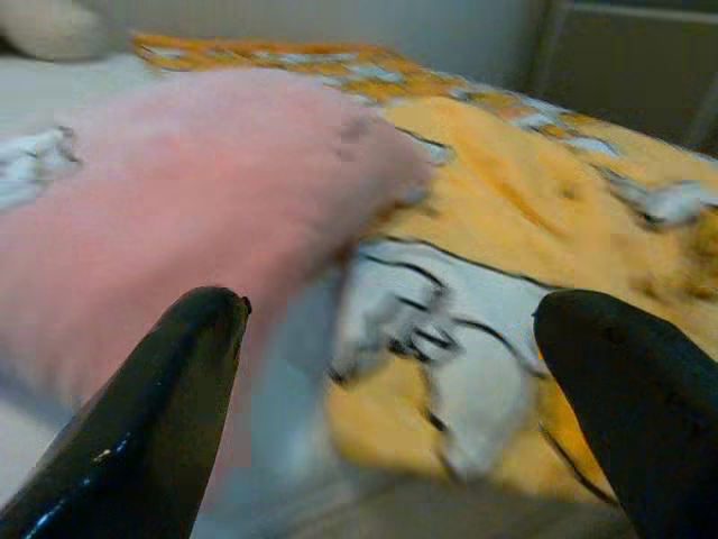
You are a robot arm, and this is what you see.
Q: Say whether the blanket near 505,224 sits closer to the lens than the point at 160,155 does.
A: No.
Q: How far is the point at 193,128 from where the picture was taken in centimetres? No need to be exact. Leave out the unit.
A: 29
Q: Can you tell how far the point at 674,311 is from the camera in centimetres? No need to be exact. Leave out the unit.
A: 44
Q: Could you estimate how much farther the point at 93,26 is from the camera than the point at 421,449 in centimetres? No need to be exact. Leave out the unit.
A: 69
